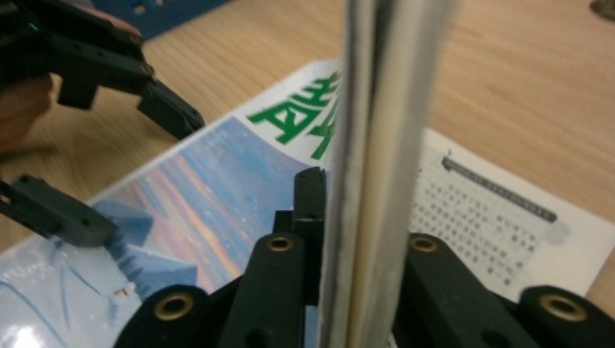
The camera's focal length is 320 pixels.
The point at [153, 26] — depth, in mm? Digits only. 283
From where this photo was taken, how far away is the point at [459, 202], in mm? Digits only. 165
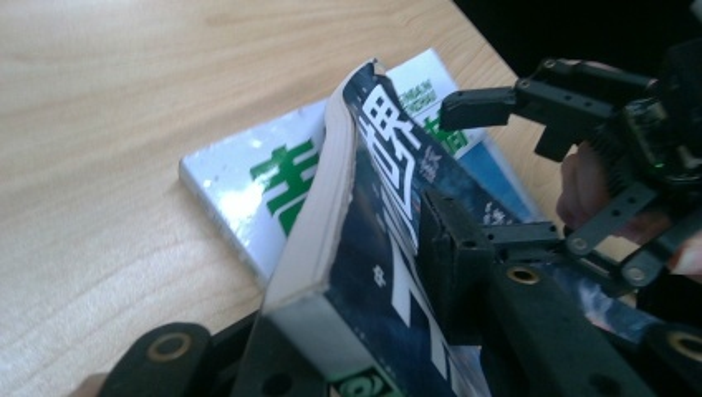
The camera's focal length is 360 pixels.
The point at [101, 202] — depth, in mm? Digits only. 139
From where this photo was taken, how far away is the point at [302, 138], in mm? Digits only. 177
